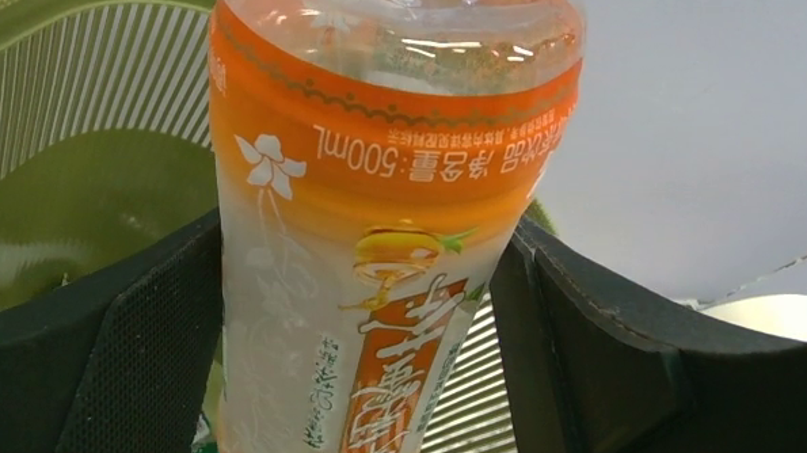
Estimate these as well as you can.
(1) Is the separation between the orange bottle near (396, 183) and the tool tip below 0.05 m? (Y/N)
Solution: N.
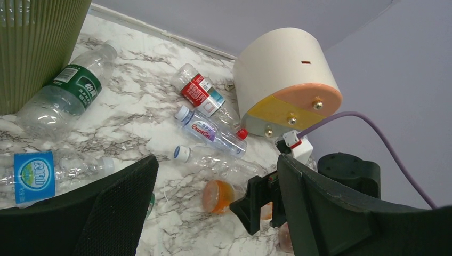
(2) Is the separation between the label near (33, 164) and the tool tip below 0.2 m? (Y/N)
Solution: N.
